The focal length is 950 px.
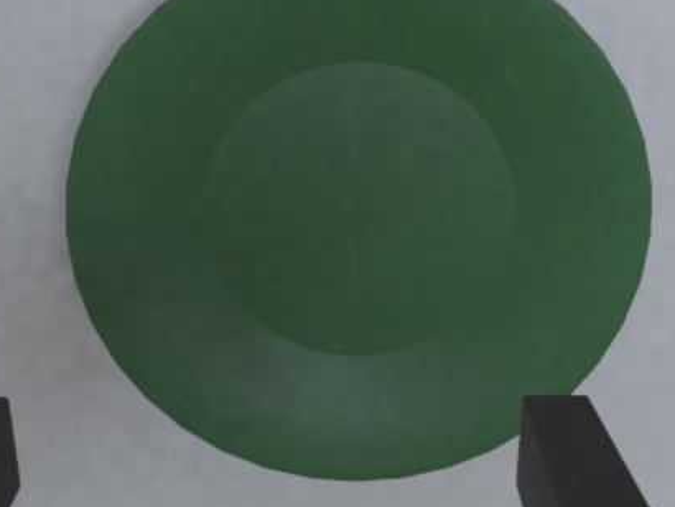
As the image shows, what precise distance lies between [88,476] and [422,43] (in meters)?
0.170

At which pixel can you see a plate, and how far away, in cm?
(358, 204), 26.5 cm

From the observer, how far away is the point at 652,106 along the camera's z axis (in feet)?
0.849

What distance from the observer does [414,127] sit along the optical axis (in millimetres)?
257

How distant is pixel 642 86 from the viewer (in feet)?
0.842

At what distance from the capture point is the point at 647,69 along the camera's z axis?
25.5 cm

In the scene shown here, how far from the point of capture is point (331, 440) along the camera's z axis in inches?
11.13

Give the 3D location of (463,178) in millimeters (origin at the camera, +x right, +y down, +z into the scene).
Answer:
(35, -21, 263)

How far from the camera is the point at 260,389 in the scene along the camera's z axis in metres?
0.280

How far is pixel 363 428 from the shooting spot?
0.283 metres

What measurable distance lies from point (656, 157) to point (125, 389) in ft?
0.557

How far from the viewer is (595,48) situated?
23.6 cm

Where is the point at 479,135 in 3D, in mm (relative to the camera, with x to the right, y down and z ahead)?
(39, -32, 258)
